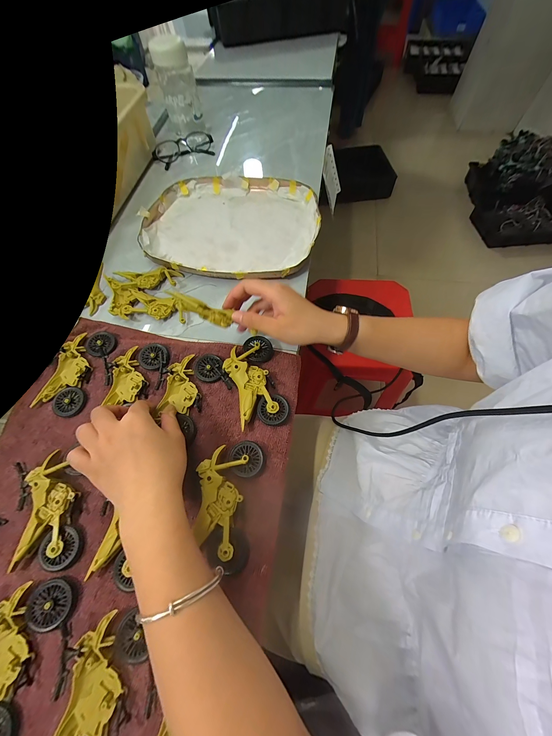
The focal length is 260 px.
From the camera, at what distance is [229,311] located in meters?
0.302

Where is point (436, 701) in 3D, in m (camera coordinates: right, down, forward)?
(0.110, 0.229, 0.176)

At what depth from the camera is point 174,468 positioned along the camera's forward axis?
0.719 ft

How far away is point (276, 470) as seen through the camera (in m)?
0.280

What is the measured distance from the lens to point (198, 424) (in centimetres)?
30.4

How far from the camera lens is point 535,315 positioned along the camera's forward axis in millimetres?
216

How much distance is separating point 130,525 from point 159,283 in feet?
1.100

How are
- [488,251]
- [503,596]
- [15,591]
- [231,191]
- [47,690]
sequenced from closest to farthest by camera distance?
[503,596] < [47,690] < [15,591] < [231,191] < [488,251]

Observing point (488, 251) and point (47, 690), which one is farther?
point (488, 251)

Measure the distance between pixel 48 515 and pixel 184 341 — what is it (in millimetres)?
232

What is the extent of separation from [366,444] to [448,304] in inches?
62.25

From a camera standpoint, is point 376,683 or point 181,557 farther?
point 376,683

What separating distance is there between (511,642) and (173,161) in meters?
0.783

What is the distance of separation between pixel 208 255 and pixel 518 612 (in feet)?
1.604

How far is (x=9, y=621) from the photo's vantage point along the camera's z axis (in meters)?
0.224

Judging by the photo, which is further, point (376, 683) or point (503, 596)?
point (376, 683)

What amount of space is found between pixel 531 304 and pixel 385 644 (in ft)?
1.229

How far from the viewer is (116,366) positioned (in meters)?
0.327

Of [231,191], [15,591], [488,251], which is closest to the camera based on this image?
[15,591]

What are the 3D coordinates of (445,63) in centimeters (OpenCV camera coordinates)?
(116.1, -208.6, 175.8)

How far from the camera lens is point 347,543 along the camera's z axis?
0.368 meters

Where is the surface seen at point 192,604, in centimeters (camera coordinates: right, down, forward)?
(-5.6, 15.8, 17.2)

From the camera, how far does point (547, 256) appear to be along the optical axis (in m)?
1.427
